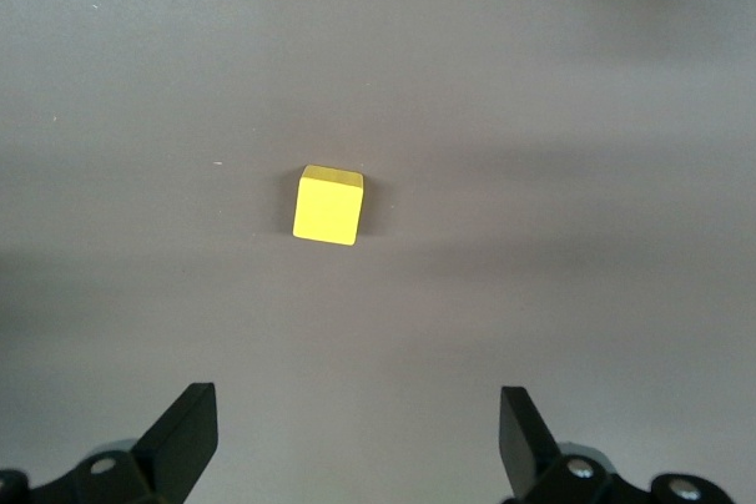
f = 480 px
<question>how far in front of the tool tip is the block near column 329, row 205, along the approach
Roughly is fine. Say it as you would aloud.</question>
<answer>twenty-two centimetres</answer>
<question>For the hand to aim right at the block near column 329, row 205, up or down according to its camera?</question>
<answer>up</answer>
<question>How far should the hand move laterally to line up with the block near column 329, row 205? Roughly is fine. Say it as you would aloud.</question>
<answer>four centimetres left</answer>
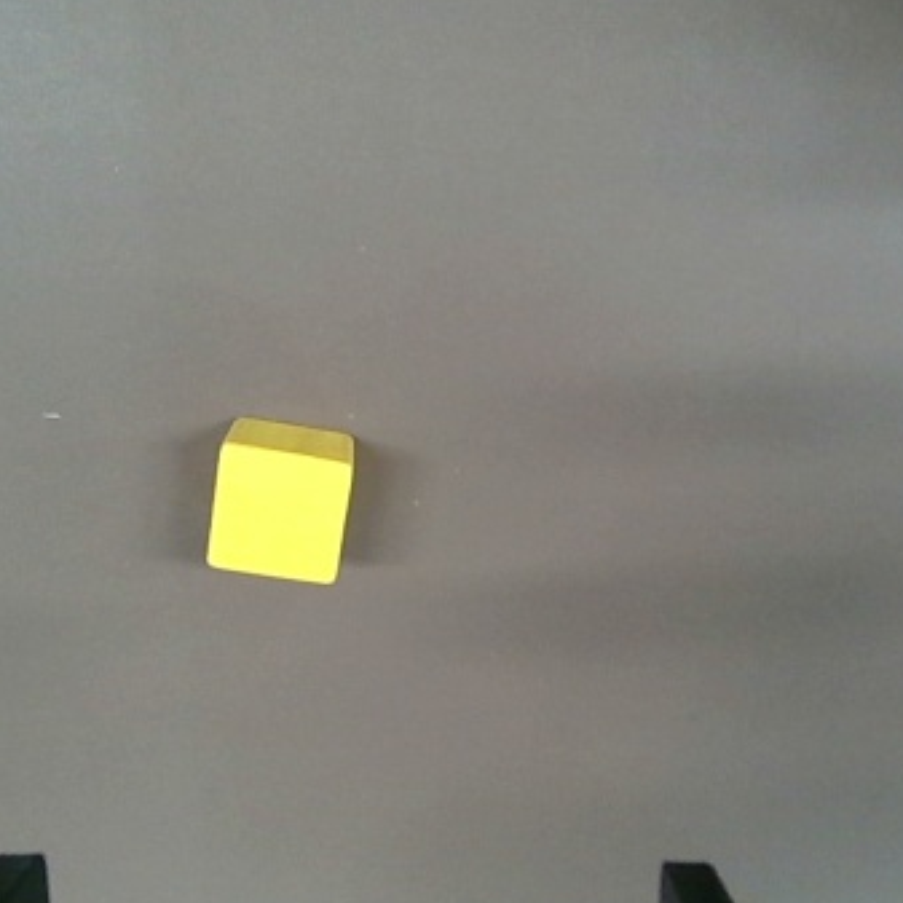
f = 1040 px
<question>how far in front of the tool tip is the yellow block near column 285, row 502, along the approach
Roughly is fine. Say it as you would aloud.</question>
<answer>twenty-three centimetres</answer>
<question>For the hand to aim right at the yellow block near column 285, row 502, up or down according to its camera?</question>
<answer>up</answer>
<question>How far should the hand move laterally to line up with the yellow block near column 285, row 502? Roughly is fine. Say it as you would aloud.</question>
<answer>four centimetres left</answer>
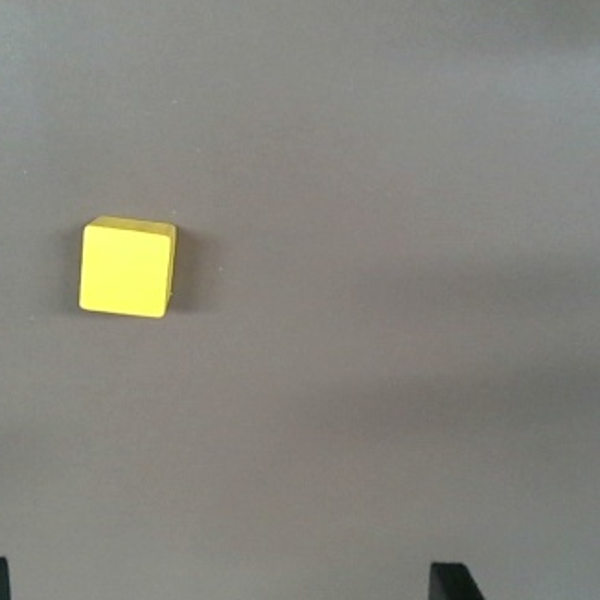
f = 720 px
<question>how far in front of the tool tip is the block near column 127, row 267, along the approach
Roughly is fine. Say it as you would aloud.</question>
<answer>twenty-five centimetres</answer>
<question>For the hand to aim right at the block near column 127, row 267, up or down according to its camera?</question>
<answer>up</answer>
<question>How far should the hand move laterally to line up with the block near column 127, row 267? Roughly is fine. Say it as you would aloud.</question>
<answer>seven centimetres left</answer>
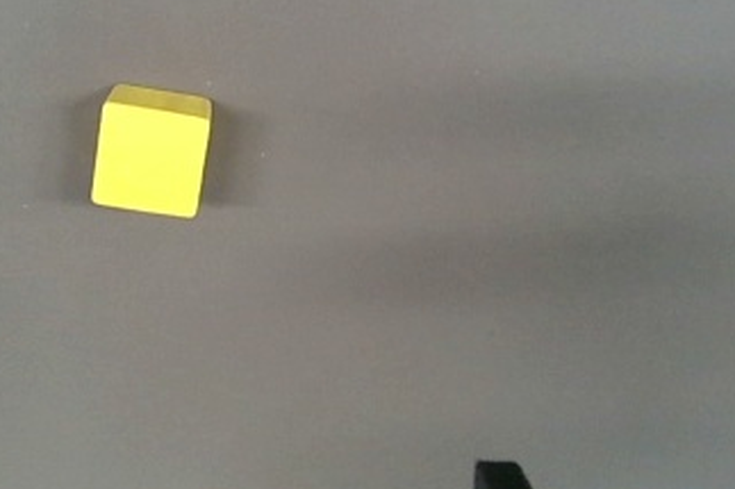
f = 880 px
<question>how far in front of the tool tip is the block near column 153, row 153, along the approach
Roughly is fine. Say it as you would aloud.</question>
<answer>twenty-five centimetres</answer>
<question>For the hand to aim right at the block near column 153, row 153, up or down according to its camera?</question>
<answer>up</answer>
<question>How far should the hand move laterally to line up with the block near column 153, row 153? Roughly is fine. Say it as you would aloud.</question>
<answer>four centimetres left</answer>
